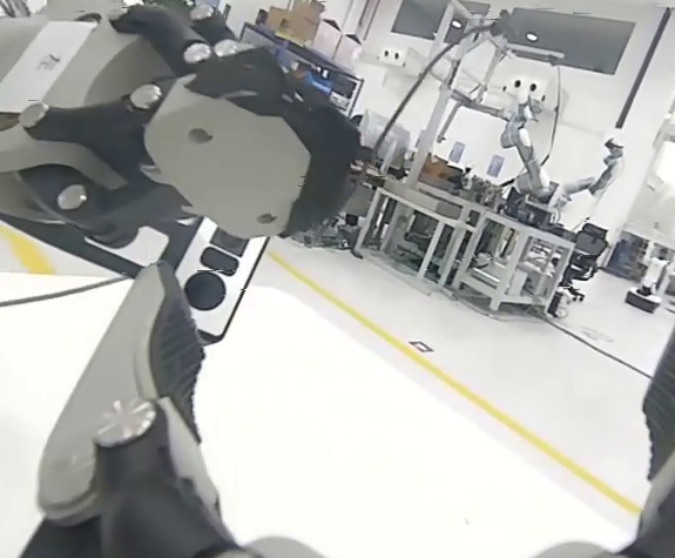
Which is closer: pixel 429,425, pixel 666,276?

It looks like pixel 429,425 is nearer.

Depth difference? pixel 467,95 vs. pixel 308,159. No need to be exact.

Around 441 centimeters deeper.

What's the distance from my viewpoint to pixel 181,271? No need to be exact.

Its depth is about 26 centimeters.

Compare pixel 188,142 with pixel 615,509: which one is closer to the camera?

It's pixel 188,142.

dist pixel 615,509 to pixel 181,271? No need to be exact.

Approximately 226 centimeters.

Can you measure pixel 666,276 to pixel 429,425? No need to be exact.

I get 633 centimeters.

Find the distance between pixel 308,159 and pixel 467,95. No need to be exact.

Close to 488 centimeters.

